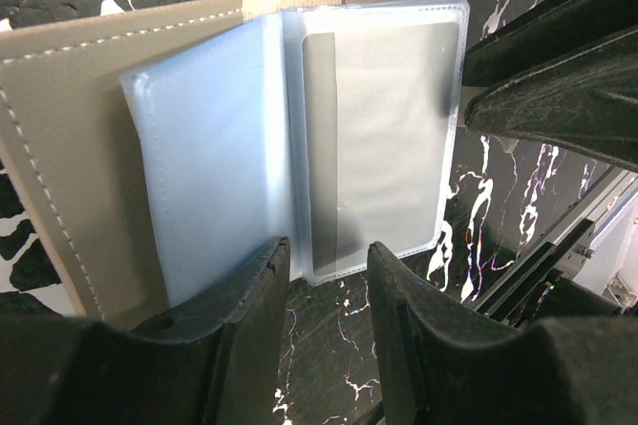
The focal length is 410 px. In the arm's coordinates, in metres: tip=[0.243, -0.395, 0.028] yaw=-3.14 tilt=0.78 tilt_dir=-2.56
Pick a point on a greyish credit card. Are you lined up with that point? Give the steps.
Greyish credit card: at (384, 129)
Going straight down, the gripper lands at: (326, 248)
Error right in the picture ~ 0.018 m
Error up in the picture ~ 0.043 m
Picture right, in the arm's axes = (cos(yaw), sin(yaw)) = (cos(-3.14), sin(-3.14)) = (-1.000, -0.002)
Picture up, in the arm's axes = (-sin(yaw), cos(yaw)) = (0.002, -1.000)
Move = error right * picture right + error up * picture up = 0.018 * (-1.000, -0.002) + 0.043 * (0.002, -1.000) = (-0.018, -0.043) m
New position = tip + move = (0.243, -0.395) + (-0.018, -0.043) = (0.225, -0.438) m
Distance to move = sqrt((-0.018)**2 + (-0.043)**2) = 0.047 m
Lined up (within 0.02 m)? 0.047 >= 0.02, so no
